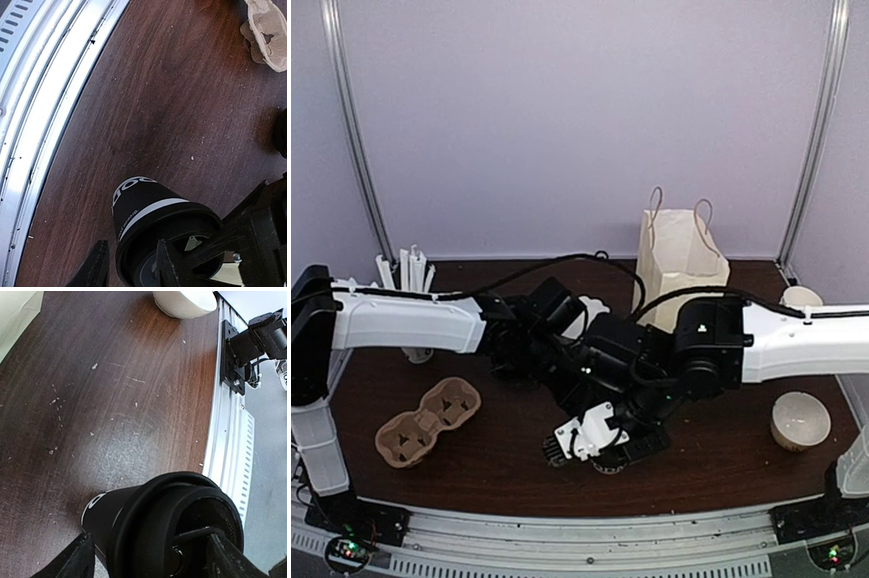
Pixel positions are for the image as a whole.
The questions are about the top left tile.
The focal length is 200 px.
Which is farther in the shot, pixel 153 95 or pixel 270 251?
pixel 153 95

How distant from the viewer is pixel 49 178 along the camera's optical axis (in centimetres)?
20.6

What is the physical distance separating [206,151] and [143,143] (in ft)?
0.290

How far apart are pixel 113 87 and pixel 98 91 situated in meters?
0.017

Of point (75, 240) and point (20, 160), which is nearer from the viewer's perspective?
point (20, 160)

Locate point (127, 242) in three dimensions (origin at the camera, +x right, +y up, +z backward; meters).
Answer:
(-0.010, -0.064, -0.121)

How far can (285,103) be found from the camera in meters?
0.303

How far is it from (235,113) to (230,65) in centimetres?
6.8

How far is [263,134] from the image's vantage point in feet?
0.957

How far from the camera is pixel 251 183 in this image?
29.9 cm

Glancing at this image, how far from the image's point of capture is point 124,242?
0.121m

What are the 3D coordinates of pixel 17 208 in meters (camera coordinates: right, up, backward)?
(-0.146, -0.077, -0.198)

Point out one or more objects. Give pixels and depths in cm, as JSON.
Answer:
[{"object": "takeout coffee", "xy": [142, 207], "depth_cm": 14.1}]

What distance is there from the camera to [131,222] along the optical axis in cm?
13.1

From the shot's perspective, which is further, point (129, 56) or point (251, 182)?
point (251, 182)

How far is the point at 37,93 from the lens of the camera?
7.43 inches

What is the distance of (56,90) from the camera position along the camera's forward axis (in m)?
0.195

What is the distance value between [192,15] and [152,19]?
60 mm
